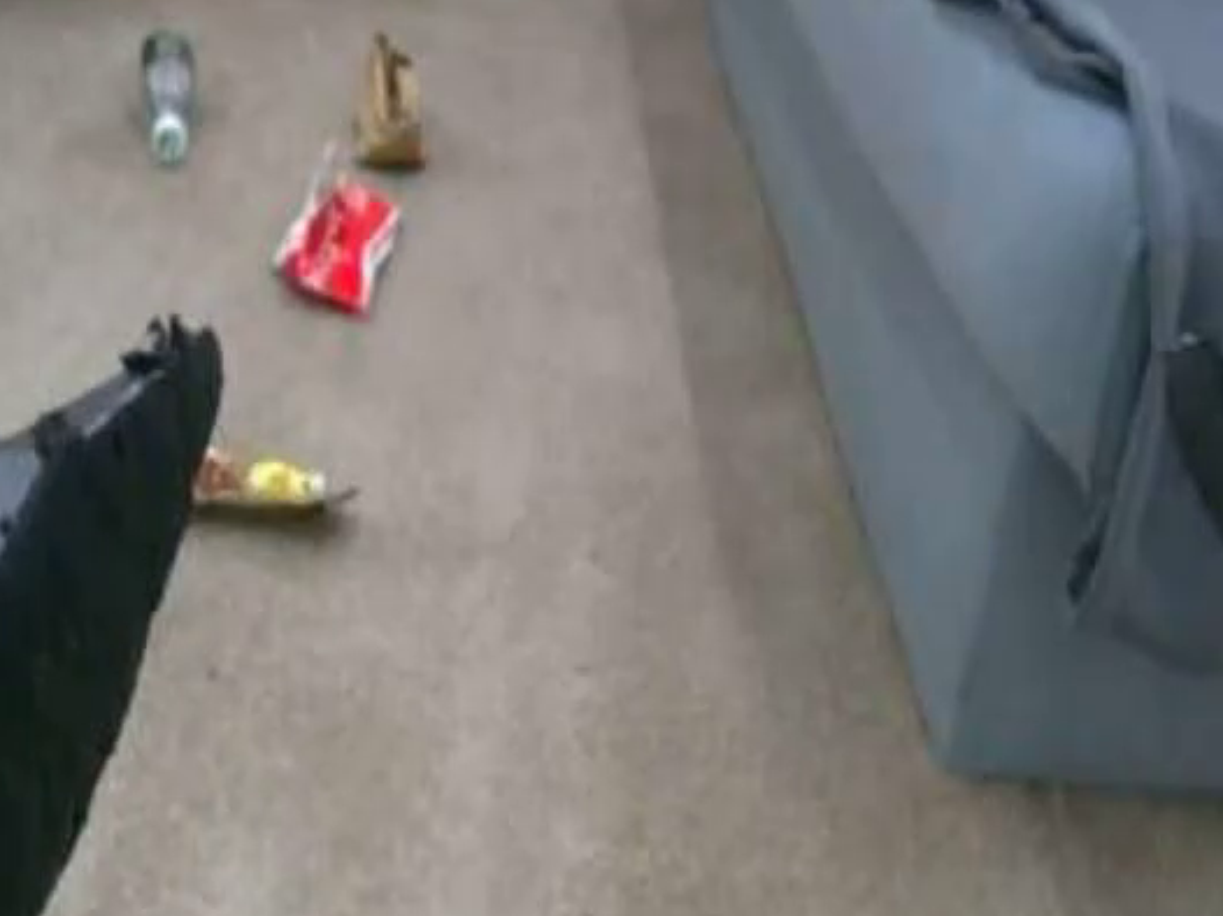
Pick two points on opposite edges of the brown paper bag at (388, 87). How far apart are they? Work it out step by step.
Real span ≈ 14.6 cm
Opposite edges: (388, 38), (388, 170)
Span in the image = 170 - 38 = 132 px
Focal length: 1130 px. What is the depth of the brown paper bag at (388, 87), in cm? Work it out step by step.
Distance = focal length * real span / span in the image = 1130 * 14.6 / 132 = 125.0 cm
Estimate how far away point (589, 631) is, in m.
0.711
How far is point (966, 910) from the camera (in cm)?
58.3
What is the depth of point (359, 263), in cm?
99.9
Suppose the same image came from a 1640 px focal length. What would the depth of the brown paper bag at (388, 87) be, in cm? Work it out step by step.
Distance = focal length * real span / span in the image = 1640 * 14.6 / 132 = 181.4 cm
